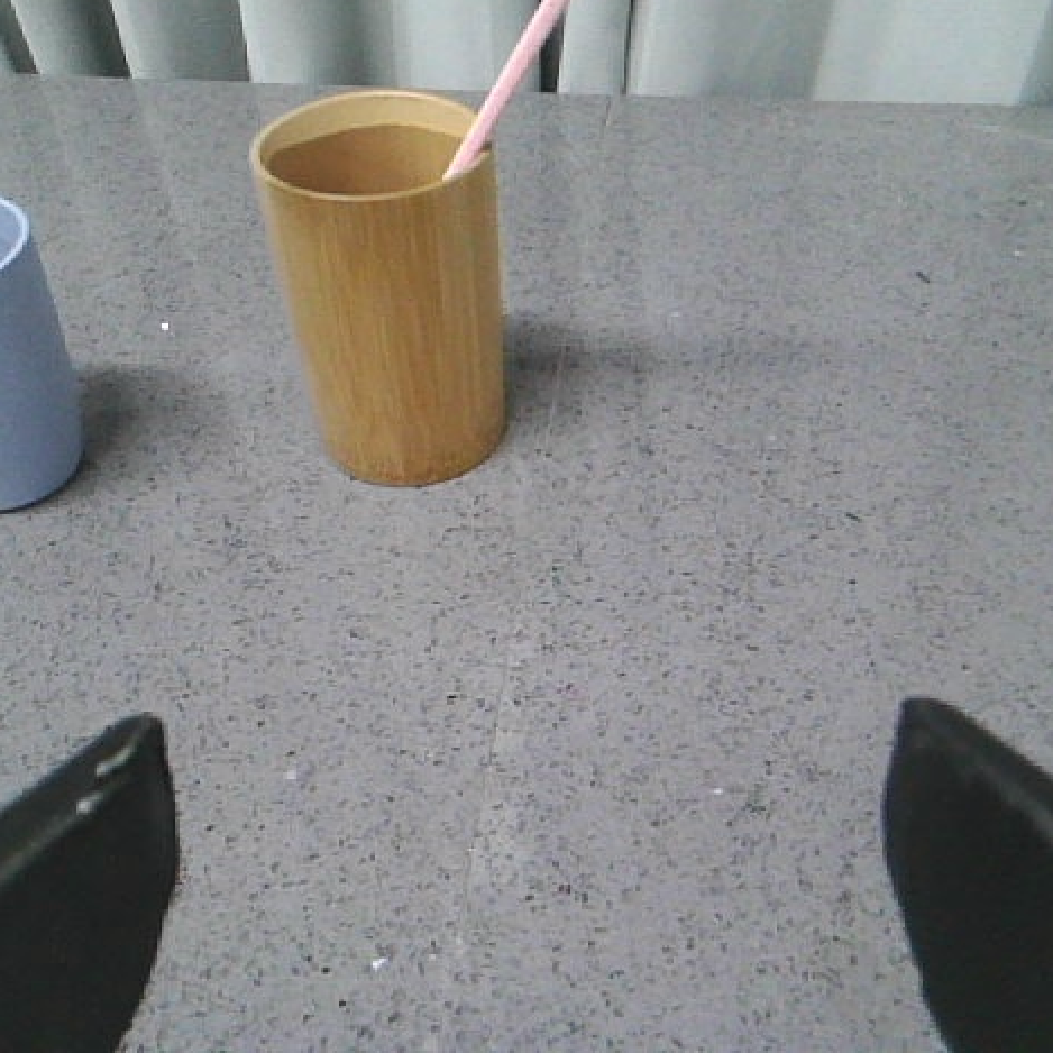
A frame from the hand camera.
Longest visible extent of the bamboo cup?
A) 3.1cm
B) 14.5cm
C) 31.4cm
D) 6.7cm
B
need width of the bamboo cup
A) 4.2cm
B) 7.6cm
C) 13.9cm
B
